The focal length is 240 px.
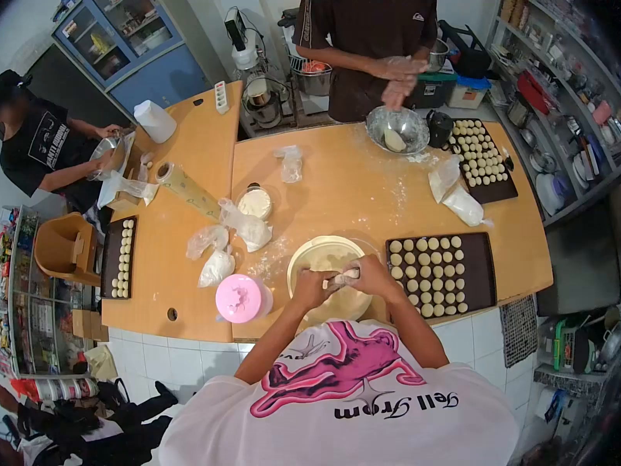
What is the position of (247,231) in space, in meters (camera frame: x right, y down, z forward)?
(-0.177, -0.004, 0.652)

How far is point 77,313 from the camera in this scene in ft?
4.068

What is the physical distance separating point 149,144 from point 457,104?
90.21 inches

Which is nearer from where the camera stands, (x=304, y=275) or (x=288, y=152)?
(x=304, y=275)

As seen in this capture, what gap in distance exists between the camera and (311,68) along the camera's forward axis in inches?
49.58

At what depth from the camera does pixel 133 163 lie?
0.918 meters

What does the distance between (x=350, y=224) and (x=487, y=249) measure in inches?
18.25

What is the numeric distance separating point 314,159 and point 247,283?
0.472 meters

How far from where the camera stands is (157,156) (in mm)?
924

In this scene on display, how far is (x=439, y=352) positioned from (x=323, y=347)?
0.736 feet

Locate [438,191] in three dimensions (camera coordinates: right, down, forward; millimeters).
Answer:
(412, -132, 677)

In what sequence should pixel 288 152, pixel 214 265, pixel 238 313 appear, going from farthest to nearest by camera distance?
pixel 288 152
pixel 214 265
pixel 238 313

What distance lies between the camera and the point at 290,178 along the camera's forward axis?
759 millimetres

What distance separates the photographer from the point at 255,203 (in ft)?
2.416

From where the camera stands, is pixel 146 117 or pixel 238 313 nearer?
pixel 238 313

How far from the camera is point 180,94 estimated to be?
4.575 ft

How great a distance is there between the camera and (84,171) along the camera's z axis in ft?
2.266

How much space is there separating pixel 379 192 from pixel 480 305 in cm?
48.4

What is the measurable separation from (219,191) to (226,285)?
398 mm

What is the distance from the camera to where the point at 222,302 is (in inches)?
20.98

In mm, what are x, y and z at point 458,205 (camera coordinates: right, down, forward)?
(469, -88, 647)

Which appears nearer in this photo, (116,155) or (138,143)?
(116,155)

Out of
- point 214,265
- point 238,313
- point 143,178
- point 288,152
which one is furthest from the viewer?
point 143,178
